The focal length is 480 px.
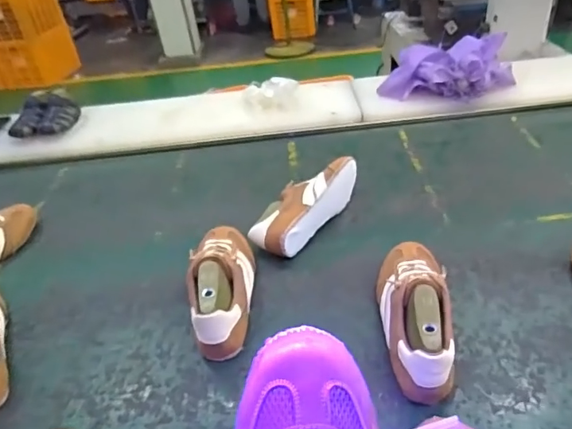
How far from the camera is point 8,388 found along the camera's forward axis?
648 mm

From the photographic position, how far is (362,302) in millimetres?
714

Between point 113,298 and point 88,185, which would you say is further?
point 88,185

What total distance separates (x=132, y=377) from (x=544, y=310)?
0.578 m

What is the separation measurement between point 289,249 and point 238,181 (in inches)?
12.21

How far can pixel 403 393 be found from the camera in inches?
21.96

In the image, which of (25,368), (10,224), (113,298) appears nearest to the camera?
(25,368)

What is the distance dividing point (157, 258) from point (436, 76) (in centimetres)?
77.7

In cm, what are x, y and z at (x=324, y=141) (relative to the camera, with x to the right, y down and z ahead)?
(9.4, -17.0, 114.3)

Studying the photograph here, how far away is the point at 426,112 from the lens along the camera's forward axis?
3.834 ft

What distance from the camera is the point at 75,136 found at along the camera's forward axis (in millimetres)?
1238

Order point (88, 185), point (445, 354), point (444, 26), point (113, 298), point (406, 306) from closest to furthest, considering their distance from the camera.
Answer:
1. point (445, 354)
2. point (406, 306)
3. point (113, 298)
4. point (88, 185)
5. point (444, 26)

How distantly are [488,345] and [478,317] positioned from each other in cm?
5.2

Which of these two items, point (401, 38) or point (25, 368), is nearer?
point (25, 368)

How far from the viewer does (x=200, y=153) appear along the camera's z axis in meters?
1.175

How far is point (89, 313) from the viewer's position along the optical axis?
76.4cm

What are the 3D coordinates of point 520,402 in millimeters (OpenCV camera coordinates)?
(276, 220, 526)

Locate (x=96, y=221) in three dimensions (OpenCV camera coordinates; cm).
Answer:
(-36.8, 1.7, 98.7)

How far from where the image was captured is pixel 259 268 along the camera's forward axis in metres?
0.787

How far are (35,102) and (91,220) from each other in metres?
0.430

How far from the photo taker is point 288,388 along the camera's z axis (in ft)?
0.892

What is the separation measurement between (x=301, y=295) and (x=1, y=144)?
896 millimetres

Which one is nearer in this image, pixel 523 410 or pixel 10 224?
pixel 523 410
